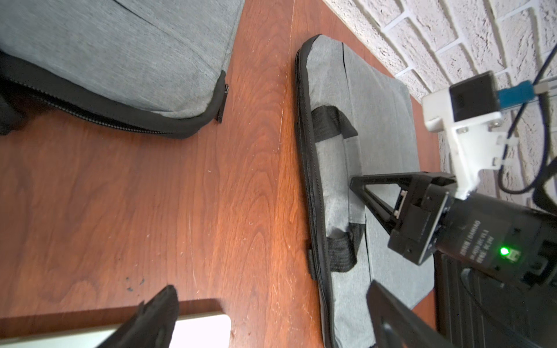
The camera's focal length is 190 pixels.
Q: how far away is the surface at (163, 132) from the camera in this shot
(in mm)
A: Maybe 148mm.
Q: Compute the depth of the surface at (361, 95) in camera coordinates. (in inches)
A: The surface at (361, 95) sits about 12.0in away.
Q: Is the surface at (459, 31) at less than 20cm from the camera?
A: no
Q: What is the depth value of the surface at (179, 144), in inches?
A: It's about 6.8in away.
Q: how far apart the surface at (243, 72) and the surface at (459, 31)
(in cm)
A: The distance is about 47.6cm.
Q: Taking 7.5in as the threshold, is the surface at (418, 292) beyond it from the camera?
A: yes
